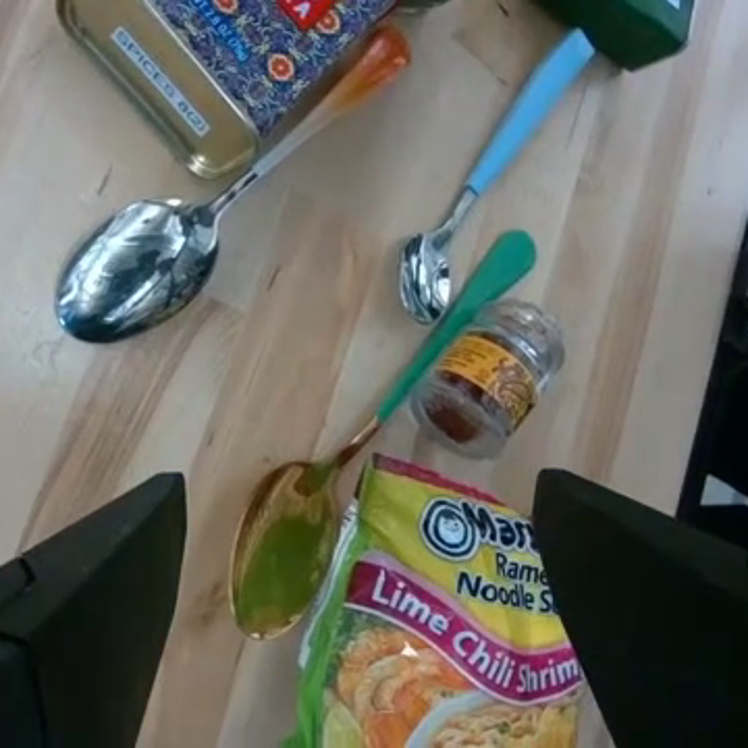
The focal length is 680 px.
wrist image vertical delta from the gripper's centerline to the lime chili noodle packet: 109 mm down
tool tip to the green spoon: 118 mm
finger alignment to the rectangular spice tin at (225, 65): 31 mm left, 73 mm up
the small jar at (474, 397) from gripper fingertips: 139 mm
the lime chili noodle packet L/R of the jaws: right
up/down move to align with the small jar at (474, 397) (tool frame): 32 mm down
